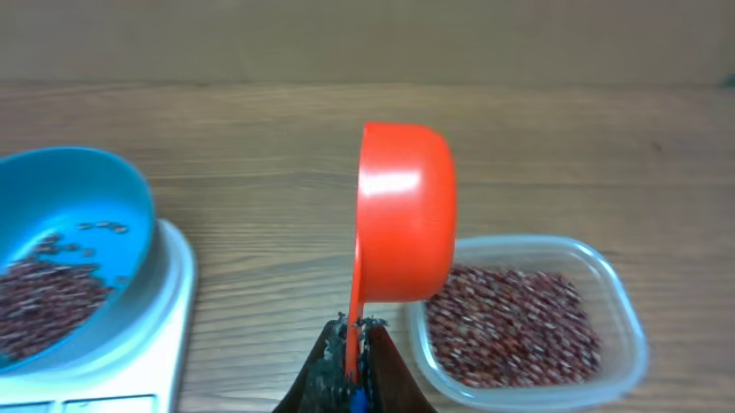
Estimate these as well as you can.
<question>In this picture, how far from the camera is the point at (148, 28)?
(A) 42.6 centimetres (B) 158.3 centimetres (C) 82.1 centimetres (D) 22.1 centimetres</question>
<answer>A</answer>
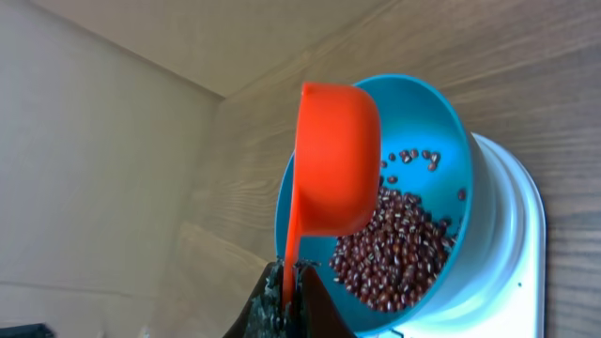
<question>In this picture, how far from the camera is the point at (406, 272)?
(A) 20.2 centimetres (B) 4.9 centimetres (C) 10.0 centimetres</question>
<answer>A</answer>
